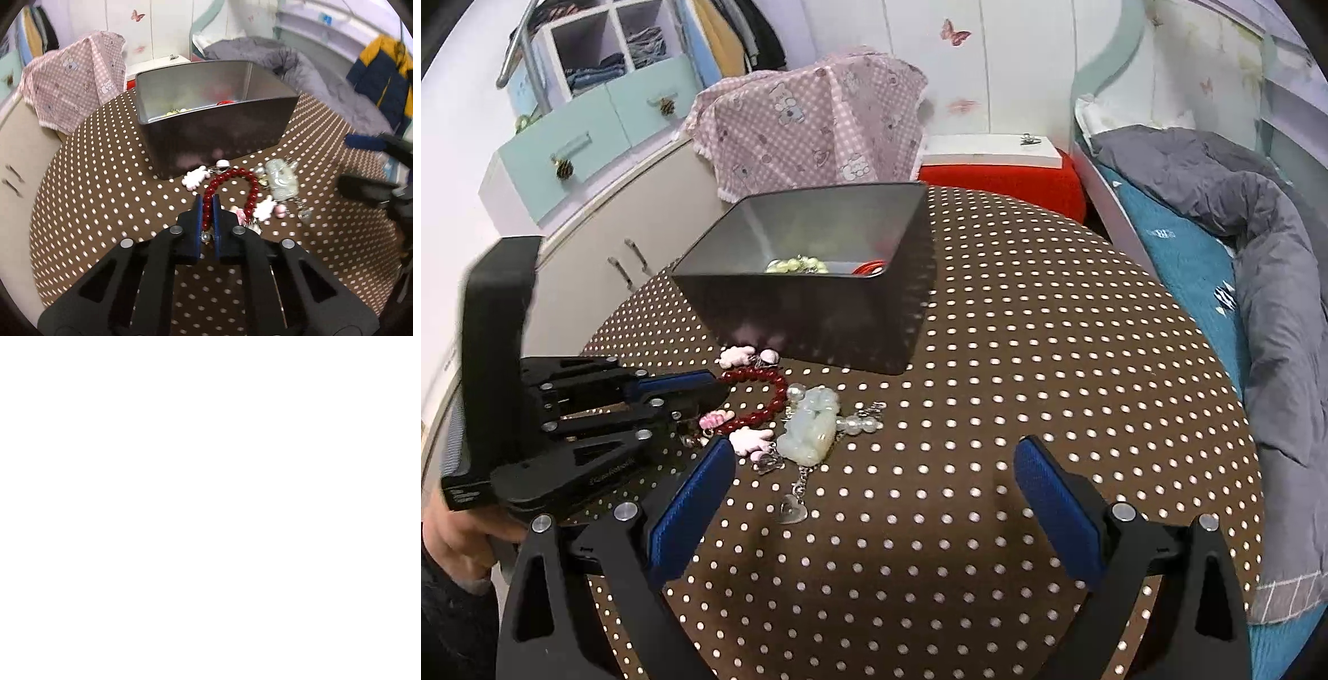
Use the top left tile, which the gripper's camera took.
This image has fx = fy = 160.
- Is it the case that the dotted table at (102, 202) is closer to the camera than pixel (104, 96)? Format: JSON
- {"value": true}
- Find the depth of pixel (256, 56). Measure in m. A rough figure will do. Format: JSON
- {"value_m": 0.96}
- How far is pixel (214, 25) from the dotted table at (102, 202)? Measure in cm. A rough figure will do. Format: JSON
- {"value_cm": 176}
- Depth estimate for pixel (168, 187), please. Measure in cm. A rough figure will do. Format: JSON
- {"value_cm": 14}
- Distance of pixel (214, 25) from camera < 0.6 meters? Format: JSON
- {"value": false}
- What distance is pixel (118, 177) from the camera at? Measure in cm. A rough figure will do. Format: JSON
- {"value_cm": 14}
